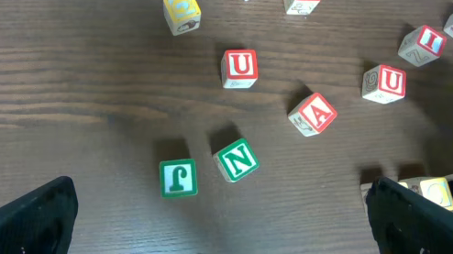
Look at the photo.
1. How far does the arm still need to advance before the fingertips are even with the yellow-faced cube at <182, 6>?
about 231 mm
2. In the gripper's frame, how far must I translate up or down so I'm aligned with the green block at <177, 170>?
down: 100 mm
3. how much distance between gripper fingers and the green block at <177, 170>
about 165 mm
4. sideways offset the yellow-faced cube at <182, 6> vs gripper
left: 37 mm
